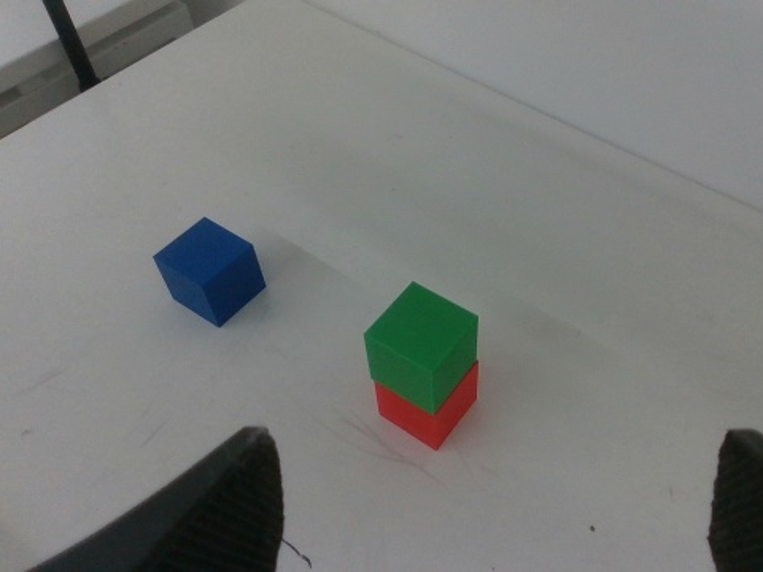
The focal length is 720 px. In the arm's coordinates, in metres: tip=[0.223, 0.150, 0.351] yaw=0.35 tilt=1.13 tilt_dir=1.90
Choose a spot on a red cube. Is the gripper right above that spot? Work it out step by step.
Red cube: at (433, 426)
Going straight down, the gripper lands: below the picture
Error right in the picture ≈ -0.016 m
Error up in the picture ≈ 0.204 m
Picture right, in the arm's axes = (cos(yaw), sin(yaw)) = (cos(0.35), sin(0.35)) = (0.939, 0.343)
Picture up, in the arm's axes = (-sin(yaw), cos(yaw)) = (-0.343, 0.939)
Move = error right × picture right + error up × picture up = -0.016 × (0.939, 0.343) + 0.204 × (-0.343, 0.939) = (-0.085, 0.186) m
New position = tip + move = (0.223, 0.150) + (-0.085, 0.186) = (0.138, 0.336) m
Distance to move = √((-0.085)² + 0.186²) = 0.205 m
Lined up (within 0.02 m)? 0.205 ≥ 0.02, so no
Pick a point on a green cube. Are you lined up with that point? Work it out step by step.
Green cube: at (422, 337)
Going straight down, the gripper lands: below the picture
Error right in the picture ≈ -0.024 m
Error up in the picture ≈ 0.218 m
Picture right, in the arm's axes = (cos(yaw), sin(yaw)) = (cos(0.35), sin(0.35)) = (0.939, 0.343)
Picture up, in the arm's axes = (-sin(yaw), cos(yaw)) = (-0.343, 0.939)
Move = error right × picture right + error up × picture up = -0.024 × (0.939, 0.343) + 0.218 × (-0.343, 0.939) = (-0.097, 0.196) m
New position = tip + move = (0.223, 0.150) + (-0.097, 0.196) = (0.126, 0.346) m
Distance to move = √((-0.097)² + 0.196²) = 0.219 m
Lined up (within 0.02 m)? 0.219 ≥ 0.02, so no
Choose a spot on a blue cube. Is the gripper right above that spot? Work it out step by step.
Blue cube: at (209, 270)
Going straight down, the gripper lands: below the picture
Error right in the picture ≈ -0.177 m
Error up in the picture ≈ 0.307 m
Picture right, in the arm's axes = (cos(yaw), sin(yaw)) = (cos(0.35), sin(0.35)) = (0.939, 0.343)
Picture up, in the arm's axes = (-sin(yaw), cos(yaw)) = (-0.343, 0.939)
Move = error right × picture right + error up × picture up = -0.177 × (0.939, 0.343) + 0.307 × (-0.343, 0.939) = (-0.272, 0.228) m
New position = tip + move = (0.223, 0.150) + (-0.272, 0.228) = (-0.049, 0.378) m
Distance to move = √((-0.272)² + 0.228²) = 0.355 m
Lined up (within 0.02 m)? 0.355 ≥ 0.02, so no
